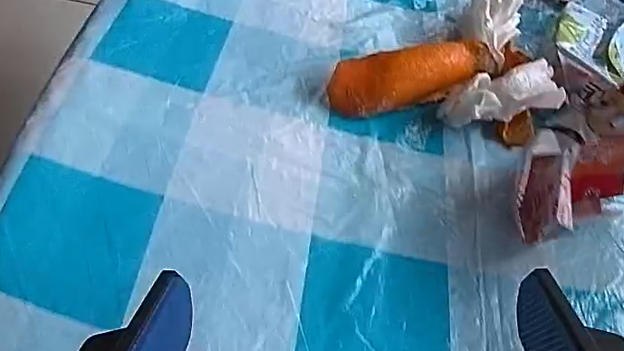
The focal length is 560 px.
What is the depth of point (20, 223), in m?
0.163
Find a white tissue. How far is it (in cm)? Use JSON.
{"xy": [528, 88], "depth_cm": 24.5}
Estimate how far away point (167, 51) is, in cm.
23.8
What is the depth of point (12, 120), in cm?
67.6
